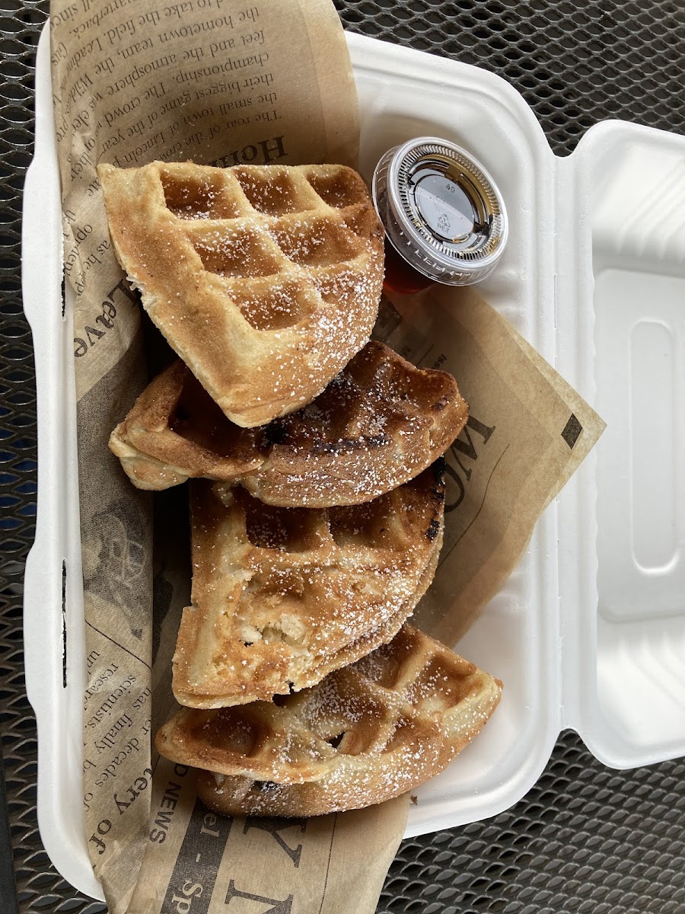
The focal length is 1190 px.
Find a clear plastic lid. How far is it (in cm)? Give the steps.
Position in the image: (440, 209)
Edges: (396, 147), (485, 275)
Apparent size = √((485 - 396)² + (275 - 147)²) = 156 px
True size ≈ 5.0 cm
Depth = focal length × true size / apparent size = 1190 × 5.0 / 156 = 38.1 cm
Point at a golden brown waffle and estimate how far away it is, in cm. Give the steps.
Position in the image: (301, 442)
Edges: (113, 448), (466, 417)
Apparent size = √((466 - 113)² + (448 - 417)²) = 354 px
True size ≈ 10.0 cm
Depth = focal length × true size / apparent size = 1190 × 10.0 / 354 = 33.6 cm
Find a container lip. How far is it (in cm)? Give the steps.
Position in the image: (410, 228)
Edges: (393, 149), (485, 268)
Apparent size = √((485 - 393)² + (268 - 149)²) = 150 px
True size ≈ 4.7 cm
Depth = focal length × true size / apparent size = 1190 × 4.7 / 150 = 37.3 cm
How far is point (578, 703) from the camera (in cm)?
40.6
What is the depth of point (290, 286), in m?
0.327
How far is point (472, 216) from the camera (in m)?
0.383
